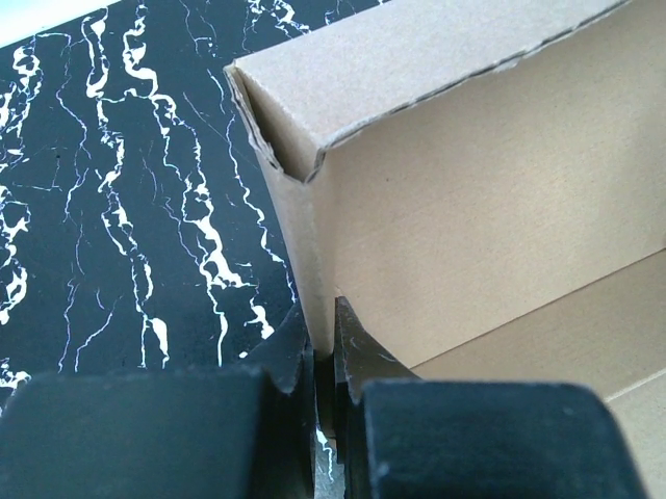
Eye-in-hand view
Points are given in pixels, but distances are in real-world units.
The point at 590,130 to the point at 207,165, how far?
It comes to 251 millimetres.
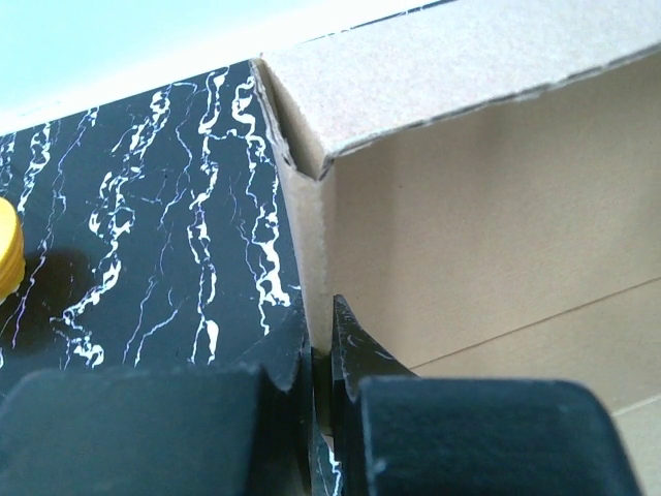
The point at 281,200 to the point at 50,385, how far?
It comes to 326 millimetres.
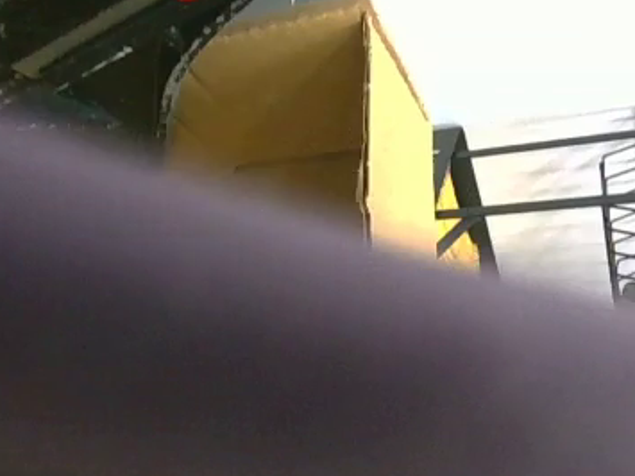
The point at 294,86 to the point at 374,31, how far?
It comes to 23 millimetres.
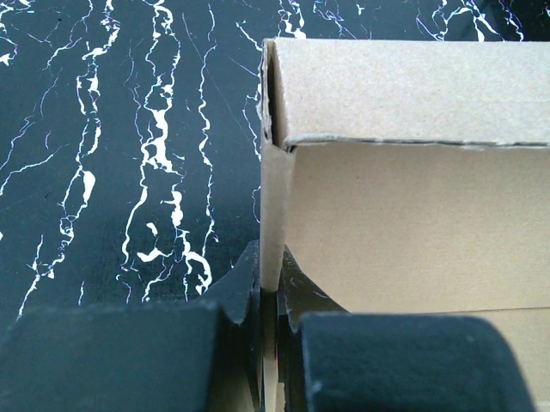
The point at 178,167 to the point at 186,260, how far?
It comes to 77 millimetres.
